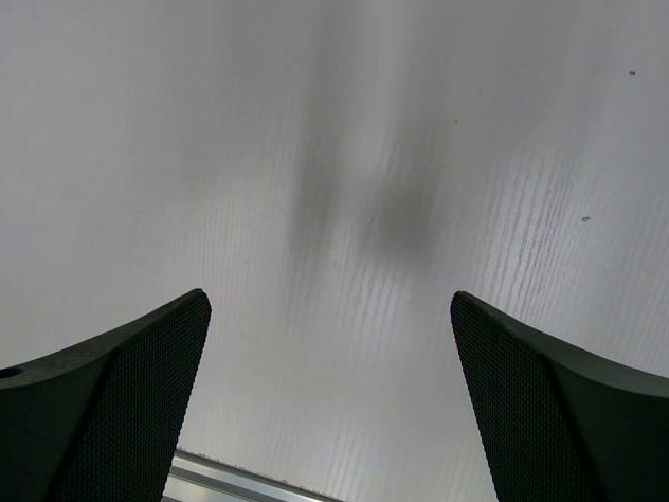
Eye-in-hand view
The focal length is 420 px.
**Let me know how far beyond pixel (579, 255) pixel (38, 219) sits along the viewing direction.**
~0.064 m

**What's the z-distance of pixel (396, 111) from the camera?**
~0.221 m

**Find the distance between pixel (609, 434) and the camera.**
~0.064 m

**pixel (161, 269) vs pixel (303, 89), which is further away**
Pixel (161, 269)

